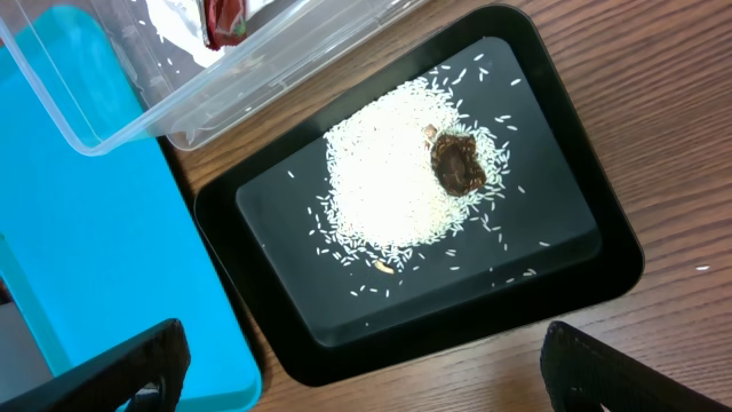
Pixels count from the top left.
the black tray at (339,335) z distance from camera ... 33.1 cm
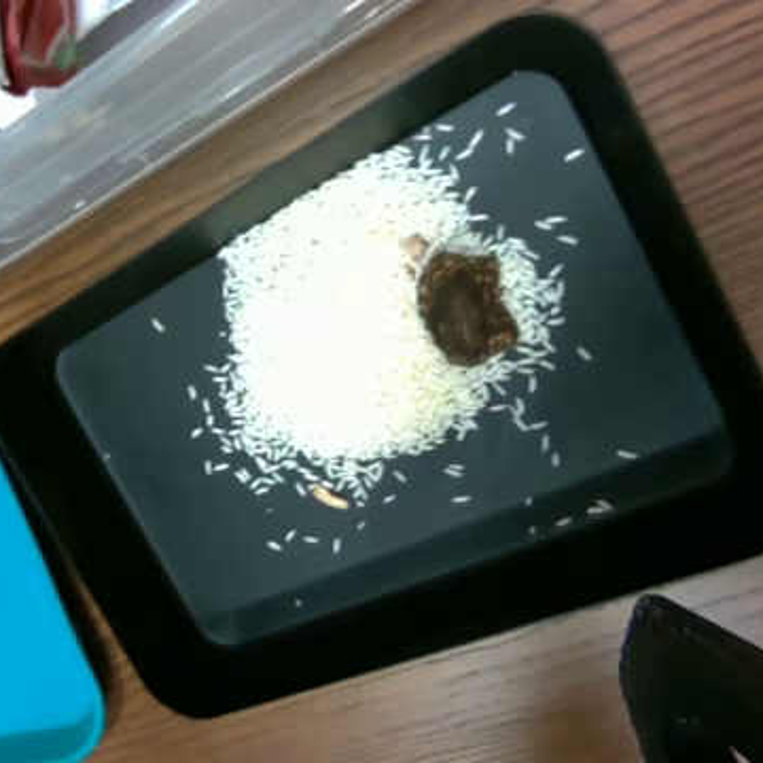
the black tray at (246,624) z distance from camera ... 33.1 cm
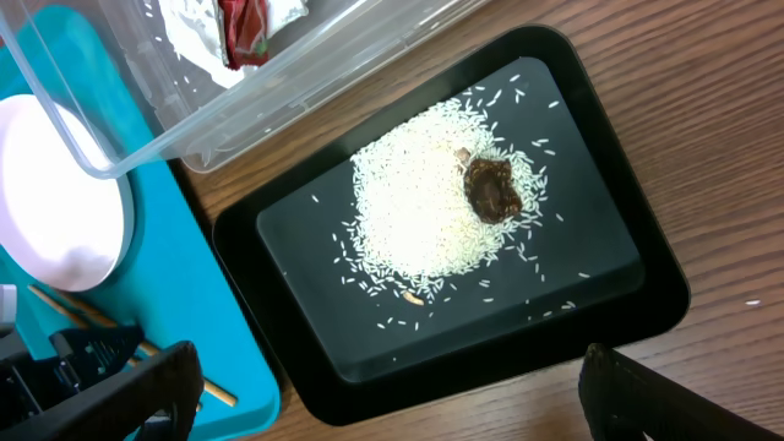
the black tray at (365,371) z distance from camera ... 33.2 cm
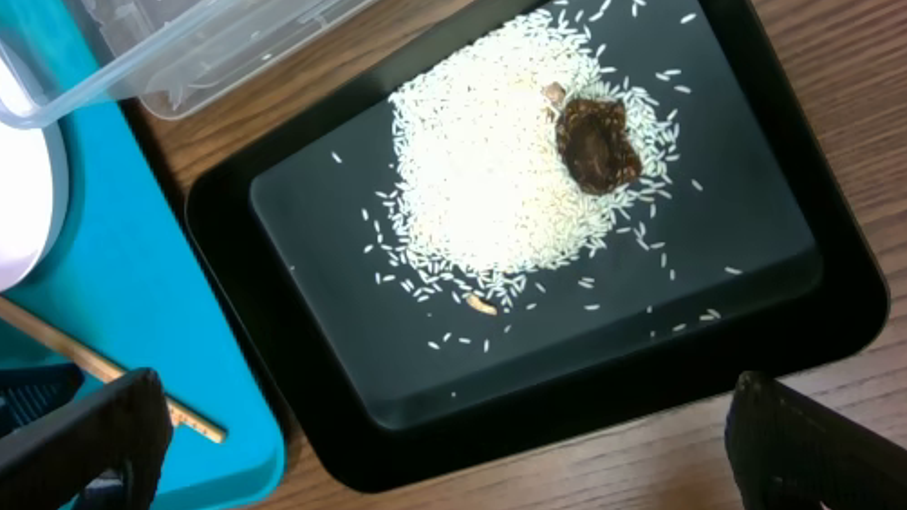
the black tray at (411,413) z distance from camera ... 33.2 cm
